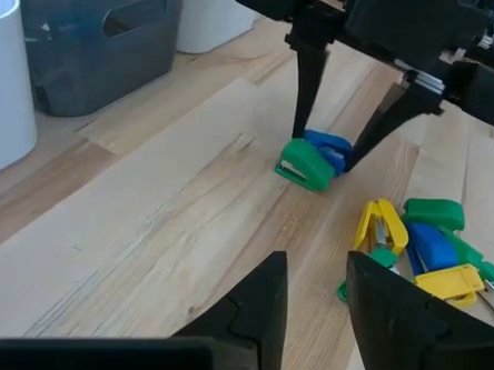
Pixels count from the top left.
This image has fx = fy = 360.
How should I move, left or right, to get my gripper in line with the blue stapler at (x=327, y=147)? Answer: right
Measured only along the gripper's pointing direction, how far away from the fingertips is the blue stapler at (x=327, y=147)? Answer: 16.5 cm
